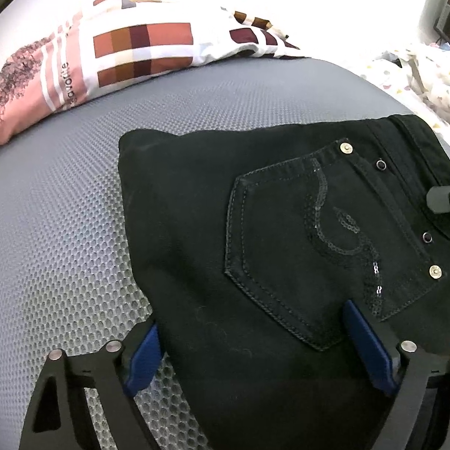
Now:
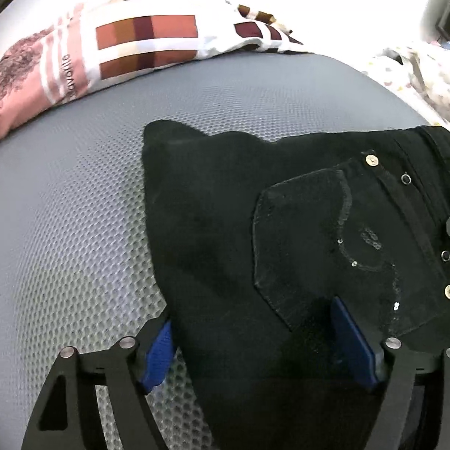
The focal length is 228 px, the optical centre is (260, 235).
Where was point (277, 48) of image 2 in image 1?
[273, 53]
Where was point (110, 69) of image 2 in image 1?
[108, 77]
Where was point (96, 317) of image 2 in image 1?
[89, 320]
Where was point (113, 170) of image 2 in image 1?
[108, 176]
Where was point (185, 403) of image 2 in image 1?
[172, 405]
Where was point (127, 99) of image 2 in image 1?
[124, 107]
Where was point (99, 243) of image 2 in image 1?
[93, 247]
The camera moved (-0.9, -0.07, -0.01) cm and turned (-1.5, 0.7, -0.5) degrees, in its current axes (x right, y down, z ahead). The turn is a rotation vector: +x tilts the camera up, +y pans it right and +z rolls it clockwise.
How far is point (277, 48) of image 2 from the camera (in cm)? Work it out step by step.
Same point in image 1: (273, 53)
Lens distortion: too large to triangulate
Depth by eye ~ 37.3 cm
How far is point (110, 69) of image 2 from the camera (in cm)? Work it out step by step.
Same point in image 1: (108, 77)
Lens distortion: too large to triangulate
Depth by eye ~ 20.8 cm
